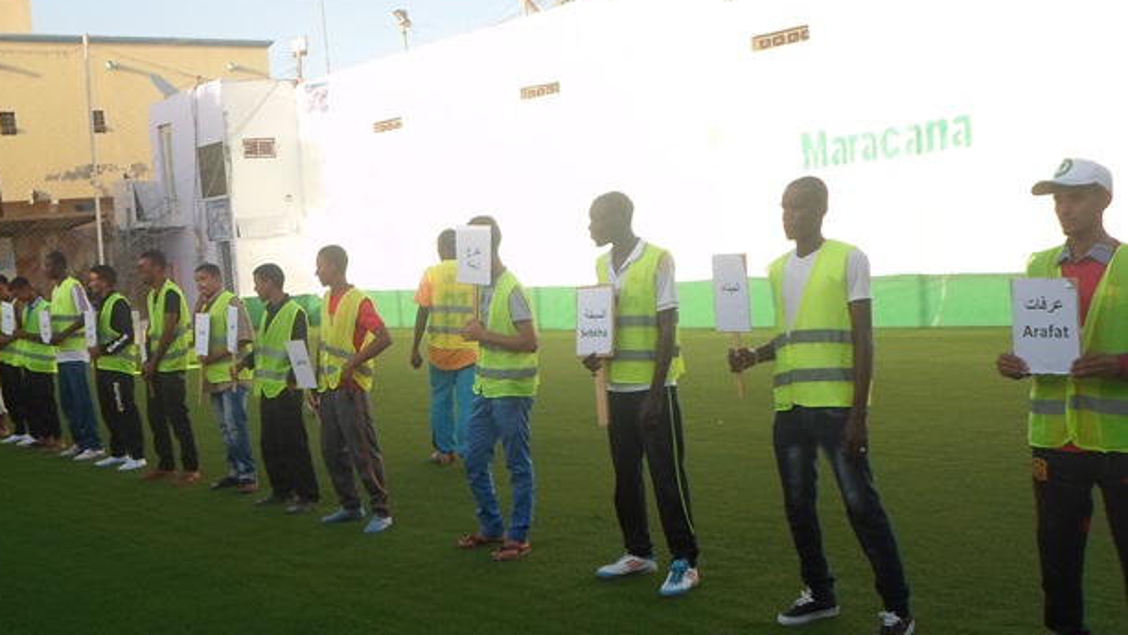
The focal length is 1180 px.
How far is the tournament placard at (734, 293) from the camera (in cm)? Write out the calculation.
Edge pixels: (729, 253), (733, 334)
Physical span ~ 30.8 cm
Span in pixels = sqrt((733 - 729)**2 + (334 - 253)**2) = 81 px
Depth = focal length * physical span / span in pixels = 1180 * 30.8 / 81 = 448.7 cm
